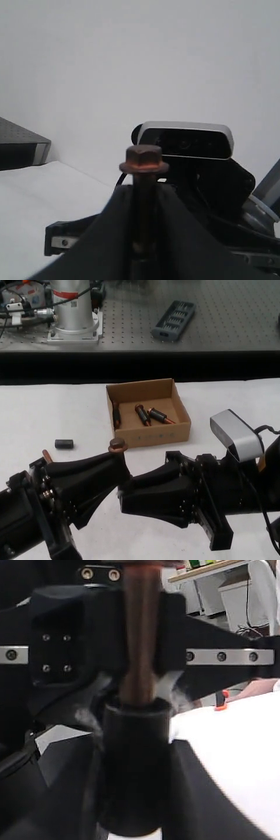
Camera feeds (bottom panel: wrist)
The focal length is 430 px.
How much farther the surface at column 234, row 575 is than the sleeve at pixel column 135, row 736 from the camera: 107.2 in.
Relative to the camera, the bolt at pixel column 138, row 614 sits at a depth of 3.8 in.
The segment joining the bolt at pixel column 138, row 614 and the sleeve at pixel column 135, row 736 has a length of 1.2 in.
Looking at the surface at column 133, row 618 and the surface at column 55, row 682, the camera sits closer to the surface at column 133, row 618.
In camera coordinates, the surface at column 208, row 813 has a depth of 3.2 in.
